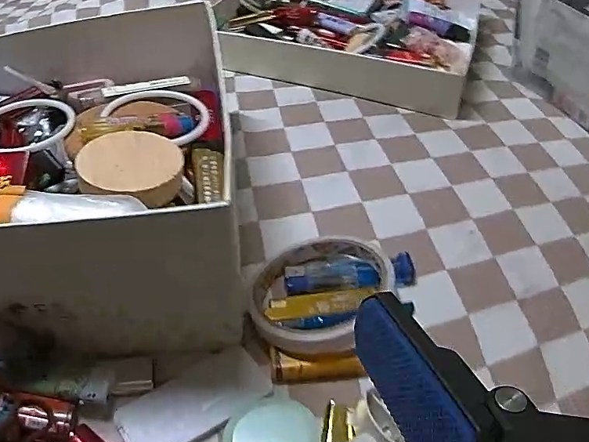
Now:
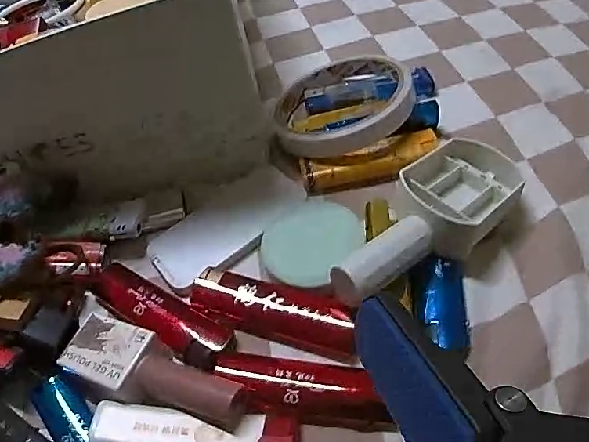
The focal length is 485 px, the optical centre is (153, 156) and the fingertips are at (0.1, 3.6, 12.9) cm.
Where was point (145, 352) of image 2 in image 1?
out of view
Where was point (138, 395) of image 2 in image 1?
out of view
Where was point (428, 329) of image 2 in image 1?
out of view
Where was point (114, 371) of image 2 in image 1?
out of view
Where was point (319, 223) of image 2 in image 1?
[279, 422]
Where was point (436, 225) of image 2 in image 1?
out of view
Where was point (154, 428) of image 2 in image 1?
out of view
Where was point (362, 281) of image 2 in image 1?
out of view
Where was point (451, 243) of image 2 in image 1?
out of view
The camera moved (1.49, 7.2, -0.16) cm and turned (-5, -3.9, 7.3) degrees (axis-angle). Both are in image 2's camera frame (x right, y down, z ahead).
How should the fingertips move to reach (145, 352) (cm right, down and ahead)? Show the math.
Match in image 1: out of view, so can't triangulate
Depth ≈ 18.7 cm
Right of the camera ≈ -0.3 cm
Down from the camera ≈ 8.0 cm
From the fingertips = (right, down, depth) − fingertips = (-0.3, 8.0, 18.7) − (0.1, 3.6, 12.9) = (-0.4, 4.4, 5.8) cm
Would closing now pinch that exact spot? no
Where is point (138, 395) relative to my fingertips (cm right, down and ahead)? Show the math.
Match in image 1: out of view, so can't triangulate
Depth ≈ 17.9 cm
Right of the camera ≈ -0.6 cm
Down from the camera ≈ 9.6 cm
From the fingertips = (right, down, depth) − fingertips = (-0.6, 9.6, 17.9) − (0.1, 3.6, 12.9) = (-0.7, 6.0, 5.0) cm
Would closing now pinch that exact spot? no
